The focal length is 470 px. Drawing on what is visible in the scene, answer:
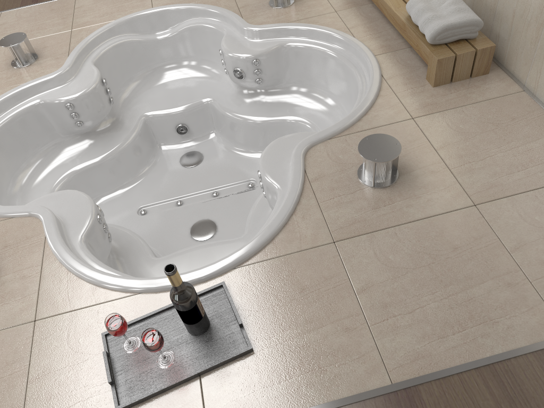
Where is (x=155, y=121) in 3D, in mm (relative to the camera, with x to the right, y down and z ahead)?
(-711, -506, 2887)

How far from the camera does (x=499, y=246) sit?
1483 millimetres

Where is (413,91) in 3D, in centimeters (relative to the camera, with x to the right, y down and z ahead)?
(62, -49, 205)

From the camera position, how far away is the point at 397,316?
1367 mm

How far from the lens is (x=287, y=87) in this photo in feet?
8.96

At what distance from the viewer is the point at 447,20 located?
1.97m

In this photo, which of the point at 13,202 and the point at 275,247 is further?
the point at 13,202

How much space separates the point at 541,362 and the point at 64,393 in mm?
1304

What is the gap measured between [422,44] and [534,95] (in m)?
0.50

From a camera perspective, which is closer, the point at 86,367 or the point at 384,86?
the point at 86,367

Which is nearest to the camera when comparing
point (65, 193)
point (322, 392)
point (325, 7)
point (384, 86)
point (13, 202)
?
point (322, 392)

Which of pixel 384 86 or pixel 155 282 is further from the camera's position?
pixel 384 86

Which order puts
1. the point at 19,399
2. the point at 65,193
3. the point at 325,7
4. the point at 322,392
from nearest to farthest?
the point at 322,392 → the point at 19,399 → the point at 65,193 → the point at 325,7

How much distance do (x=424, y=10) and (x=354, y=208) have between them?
1026 millimetres

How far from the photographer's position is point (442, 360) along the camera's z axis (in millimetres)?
1268

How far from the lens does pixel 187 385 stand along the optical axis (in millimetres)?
1306

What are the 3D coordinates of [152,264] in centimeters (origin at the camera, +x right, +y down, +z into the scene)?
(-53, 27, 210)

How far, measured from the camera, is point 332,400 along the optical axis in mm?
1235

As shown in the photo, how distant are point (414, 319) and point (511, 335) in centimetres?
26

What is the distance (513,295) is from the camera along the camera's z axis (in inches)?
53.9

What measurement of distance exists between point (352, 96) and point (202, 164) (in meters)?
0.99

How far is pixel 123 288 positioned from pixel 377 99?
1.30 metres

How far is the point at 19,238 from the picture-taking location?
175 cm
